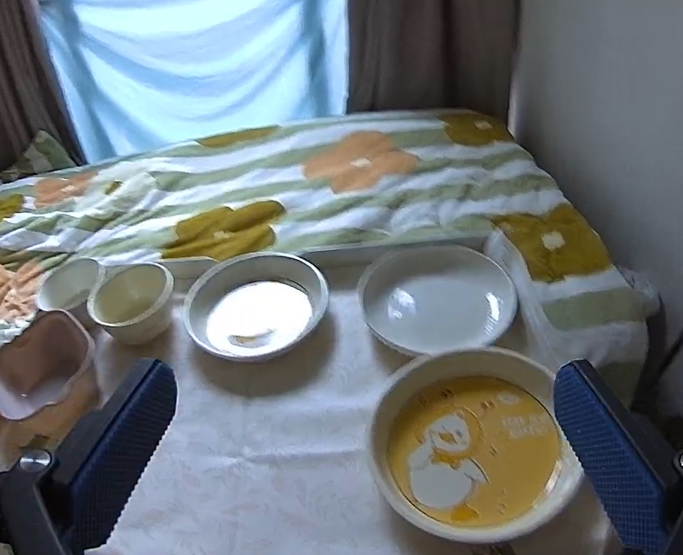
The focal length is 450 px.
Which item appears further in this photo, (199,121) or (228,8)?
(199,121)

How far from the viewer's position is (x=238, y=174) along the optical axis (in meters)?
1.169

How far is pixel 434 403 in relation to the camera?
41.0cm

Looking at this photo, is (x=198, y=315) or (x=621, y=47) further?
(x=621, y=47)

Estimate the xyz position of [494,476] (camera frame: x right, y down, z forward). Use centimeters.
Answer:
(13.0, 17.6, 35.0)

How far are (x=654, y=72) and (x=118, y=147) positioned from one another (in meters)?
1.783

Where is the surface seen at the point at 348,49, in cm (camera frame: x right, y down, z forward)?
(1.8, -73.2, 131.8)

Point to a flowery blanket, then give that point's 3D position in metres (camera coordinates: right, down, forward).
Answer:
(230,206), at (-0.268, -0.166, 1.047)

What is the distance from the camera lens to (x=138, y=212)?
109.1cm

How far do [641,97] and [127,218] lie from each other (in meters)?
1.253

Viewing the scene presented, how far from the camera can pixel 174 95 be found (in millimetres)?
1492

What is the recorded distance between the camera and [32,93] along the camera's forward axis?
1290 millimetres

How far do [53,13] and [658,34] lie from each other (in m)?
1.854

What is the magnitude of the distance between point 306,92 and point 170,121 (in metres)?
0.535

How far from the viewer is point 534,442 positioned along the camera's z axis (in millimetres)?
365

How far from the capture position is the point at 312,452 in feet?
1.305

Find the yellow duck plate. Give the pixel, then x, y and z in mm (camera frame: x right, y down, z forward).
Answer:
(471,452), at (114, 159, 371)

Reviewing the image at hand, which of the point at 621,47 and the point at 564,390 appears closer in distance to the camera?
the point at 564,390

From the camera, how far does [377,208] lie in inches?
39.11
